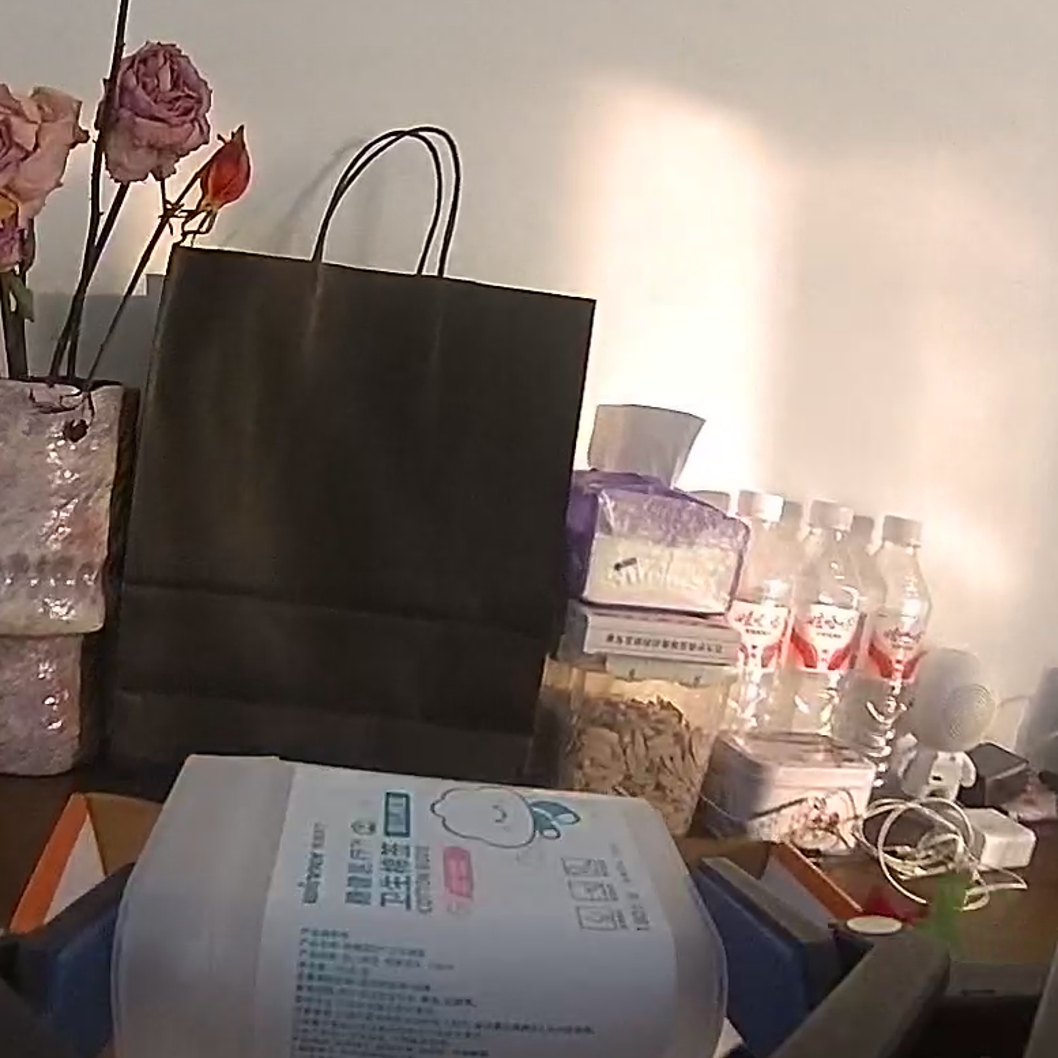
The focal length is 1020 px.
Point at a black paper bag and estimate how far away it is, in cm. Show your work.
Location: (356, 524)
Edges: (141, 432), (567, 475)
Apparent size = √((567 - 141)² + (475 - 432)²) = 428 px
Physical size ≈ 24.5 cm
Distance from the camera = focal length × physical size / apparent size = 1020 × 24.5 / 428 = 58.4 cm
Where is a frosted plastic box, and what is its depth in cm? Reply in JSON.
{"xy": [417, 953], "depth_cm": 11.9}
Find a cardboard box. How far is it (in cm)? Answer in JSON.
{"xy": [63, 858], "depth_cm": 35.8}
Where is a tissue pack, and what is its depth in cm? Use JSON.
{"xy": [662, 545], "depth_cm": 57.4}
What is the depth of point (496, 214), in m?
0.644
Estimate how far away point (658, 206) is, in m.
0.656
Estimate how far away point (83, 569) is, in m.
0.567
